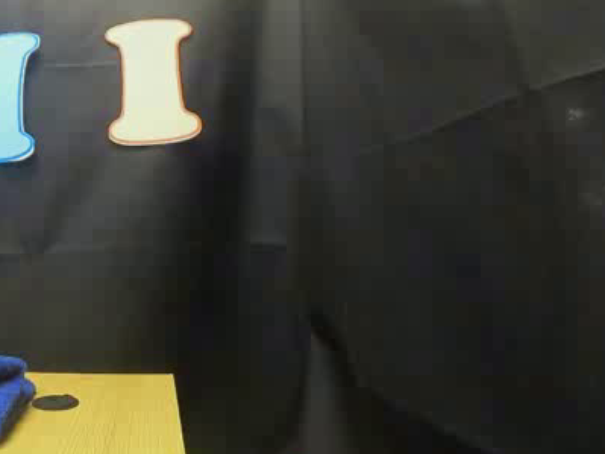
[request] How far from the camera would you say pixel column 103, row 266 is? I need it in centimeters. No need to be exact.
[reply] about 74 cm
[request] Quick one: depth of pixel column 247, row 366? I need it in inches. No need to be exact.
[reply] about 30 in
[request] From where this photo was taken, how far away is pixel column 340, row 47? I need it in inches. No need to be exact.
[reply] about 30 in
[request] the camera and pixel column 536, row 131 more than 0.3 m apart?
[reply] yes
